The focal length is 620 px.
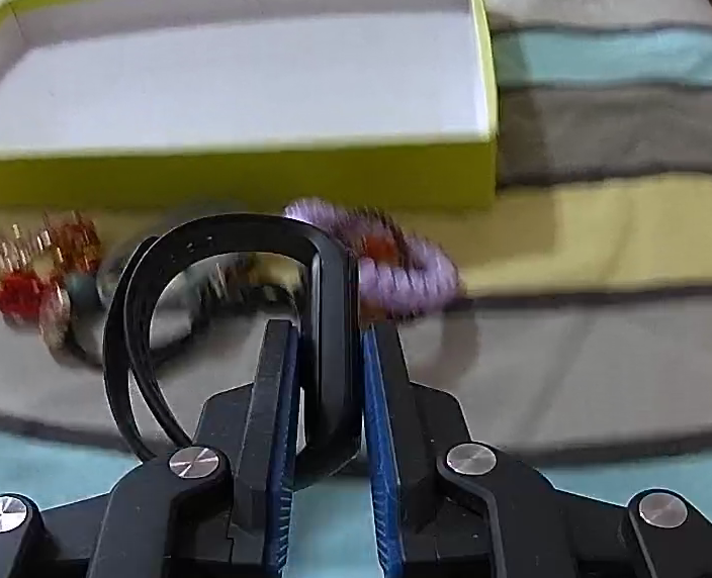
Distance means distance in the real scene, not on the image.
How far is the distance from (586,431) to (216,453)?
11.3cm

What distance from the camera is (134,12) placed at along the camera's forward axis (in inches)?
12.22

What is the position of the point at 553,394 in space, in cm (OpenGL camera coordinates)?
(5.5, -3.1, -16.7)

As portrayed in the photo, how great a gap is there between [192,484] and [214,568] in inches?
0.46

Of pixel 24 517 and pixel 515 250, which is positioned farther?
pixel 515 250

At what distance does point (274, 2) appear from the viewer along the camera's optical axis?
30.1cm

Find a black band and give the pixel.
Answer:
(217,245)

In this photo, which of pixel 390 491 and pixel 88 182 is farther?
pixel 88 182

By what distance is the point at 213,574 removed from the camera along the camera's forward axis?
2.73 inches

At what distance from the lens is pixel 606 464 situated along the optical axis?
0.152 m

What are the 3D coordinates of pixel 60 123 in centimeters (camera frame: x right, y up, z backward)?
(-14.1, 7.5, -26.5)

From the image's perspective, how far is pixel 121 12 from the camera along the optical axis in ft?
1.021

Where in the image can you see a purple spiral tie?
(410, 275)

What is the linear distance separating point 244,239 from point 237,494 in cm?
7.2

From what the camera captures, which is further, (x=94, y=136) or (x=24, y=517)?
(x=94, y=136)

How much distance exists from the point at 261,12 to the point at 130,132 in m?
0.106

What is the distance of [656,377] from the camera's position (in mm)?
165

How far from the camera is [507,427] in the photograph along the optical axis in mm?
163

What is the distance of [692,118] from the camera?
22.1 cm
